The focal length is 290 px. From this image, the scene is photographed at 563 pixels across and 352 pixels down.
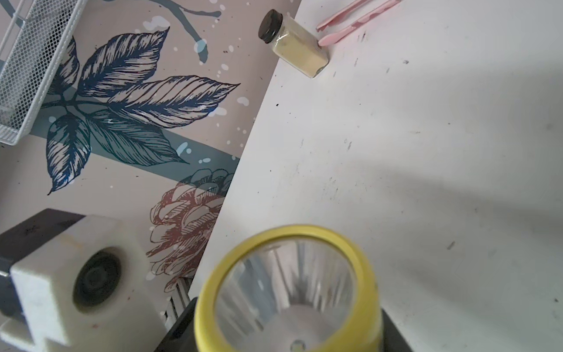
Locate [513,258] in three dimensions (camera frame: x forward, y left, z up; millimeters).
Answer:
(198, -160, -52)

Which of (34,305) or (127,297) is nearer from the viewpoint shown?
(34,305)

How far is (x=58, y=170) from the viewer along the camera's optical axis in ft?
1.692

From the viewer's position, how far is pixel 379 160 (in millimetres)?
311

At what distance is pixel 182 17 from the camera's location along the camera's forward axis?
545 millimetres

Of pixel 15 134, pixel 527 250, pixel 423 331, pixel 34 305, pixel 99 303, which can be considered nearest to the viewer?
pixel 34 305

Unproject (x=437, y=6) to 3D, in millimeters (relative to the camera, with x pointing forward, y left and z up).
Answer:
(303, -172, 174)

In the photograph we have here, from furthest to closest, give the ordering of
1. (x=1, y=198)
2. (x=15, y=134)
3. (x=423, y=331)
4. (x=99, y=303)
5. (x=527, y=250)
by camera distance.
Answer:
(x=1, y=198) → (x=15, y=134) → (x=423, y=331) → (x=527, y=250) → (x=99, y=303)

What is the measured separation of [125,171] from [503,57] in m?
0.588

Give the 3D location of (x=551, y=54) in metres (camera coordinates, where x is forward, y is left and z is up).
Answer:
(0.208, -0.206, 0.086)

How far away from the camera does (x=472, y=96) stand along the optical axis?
248mm

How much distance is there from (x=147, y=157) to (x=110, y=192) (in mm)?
86

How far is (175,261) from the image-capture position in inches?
25.79

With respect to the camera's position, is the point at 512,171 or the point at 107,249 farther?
the point at 512,171

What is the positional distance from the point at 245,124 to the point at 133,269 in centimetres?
54.2

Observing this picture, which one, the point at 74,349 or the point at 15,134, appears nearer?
the point at 74,349

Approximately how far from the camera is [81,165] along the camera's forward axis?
0.529 metres

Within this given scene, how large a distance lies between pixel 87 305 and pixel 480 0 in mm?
366

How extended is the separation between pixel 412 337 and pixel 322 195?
171mm

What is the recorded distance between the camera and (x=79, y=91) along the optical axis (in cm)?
50.0

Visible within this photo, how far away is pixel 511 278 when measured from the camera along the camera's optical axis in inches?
7.73

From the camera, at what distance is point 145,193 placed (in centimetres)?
59.1

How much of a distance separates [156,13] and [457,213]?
0.557 metres
